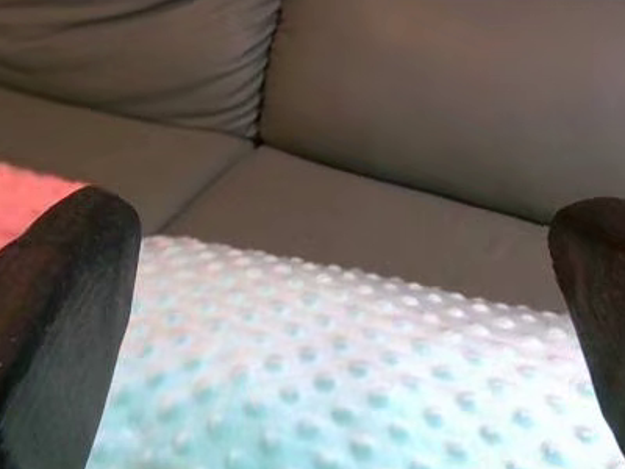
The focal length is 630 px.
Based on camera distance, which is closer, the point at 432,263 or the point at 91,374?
the point at 91,374

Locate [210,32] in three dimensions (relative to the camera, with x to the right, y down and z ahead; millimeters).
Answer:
(-135, -266, 814)

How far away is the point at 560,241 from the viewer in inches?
4.04

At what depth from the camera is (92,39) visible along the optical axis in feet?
2.752

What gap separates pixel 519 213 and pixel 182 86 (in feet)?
1.501

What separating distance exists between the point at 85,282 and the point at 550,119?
0.644 meters

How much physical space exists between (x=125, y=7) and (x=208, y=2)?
4.47 inches

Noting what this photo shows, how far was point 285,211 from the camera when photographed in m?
0.713

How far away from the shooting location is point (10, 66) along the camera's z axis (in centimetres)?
87.9

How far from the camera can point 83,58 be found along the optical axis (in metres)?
0.849

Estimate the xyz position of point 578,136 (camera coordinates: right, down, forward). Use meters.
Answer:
(0.269, -0.099, 0.642)

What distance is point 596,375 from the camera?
0.094 m

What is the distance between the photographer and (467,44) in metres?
0.677

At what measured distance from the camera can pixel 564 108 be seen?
0.642 m

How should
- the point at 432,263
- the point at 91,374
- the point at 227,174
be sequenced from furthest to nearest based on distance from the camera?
the point at 227,174, the point at 432,263, the point at 91,374

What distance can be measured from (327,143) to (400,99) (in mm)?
114

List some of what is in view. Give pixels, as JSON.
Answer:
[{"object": "mint pillow", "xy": [325, 419]}]

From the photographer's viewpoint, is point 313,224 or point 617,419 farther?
point 313,224
